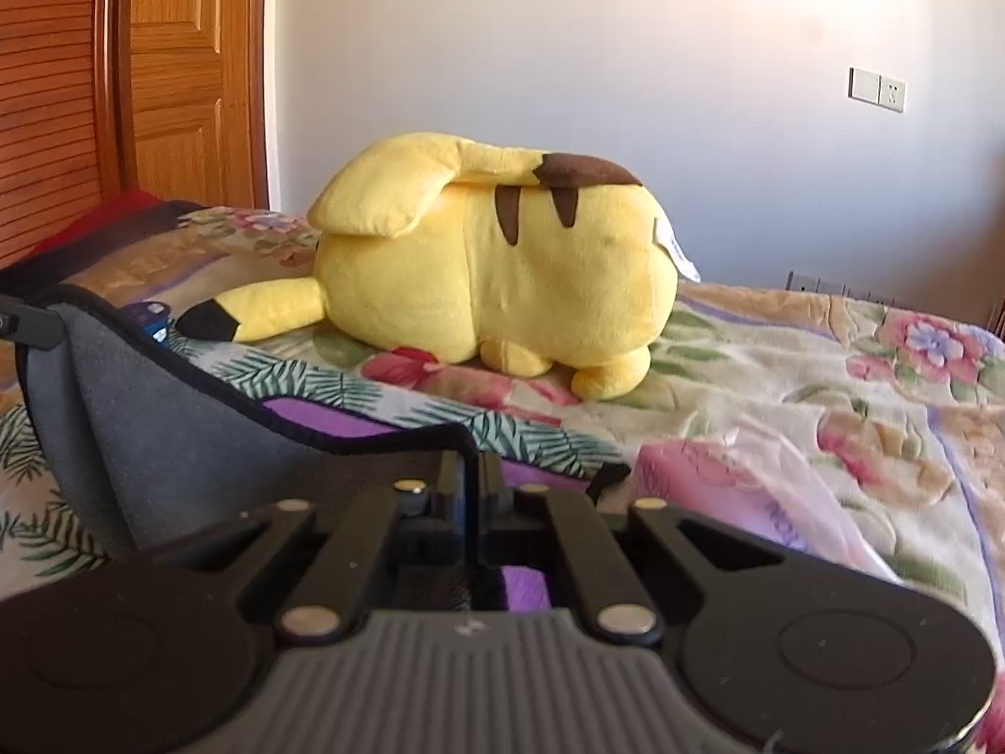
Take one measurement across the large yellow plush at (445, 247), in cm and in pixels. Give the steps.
True span: about 21.7 cm
Edge pixels: (429, 352), (463, 139)
Span in the image = sqrt((463 - 429)^2 + (352 - 139)^2) = 216 px
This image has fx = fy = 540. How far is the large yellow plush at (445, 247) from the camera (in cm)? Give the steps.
Depth = focal length * true span / span in the image = 540 * 21.7 / 216 = 54.2 cm
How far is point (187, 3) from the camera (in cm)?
124.9
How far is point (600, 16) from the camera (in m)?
1.232
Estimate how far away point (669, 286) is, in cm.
47.3
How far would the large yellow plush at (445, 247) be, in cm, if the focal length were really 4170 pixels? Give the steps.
Depth = focal length * true span / span in the image = 4170 * 21.7 / 216 = 418.9 cm
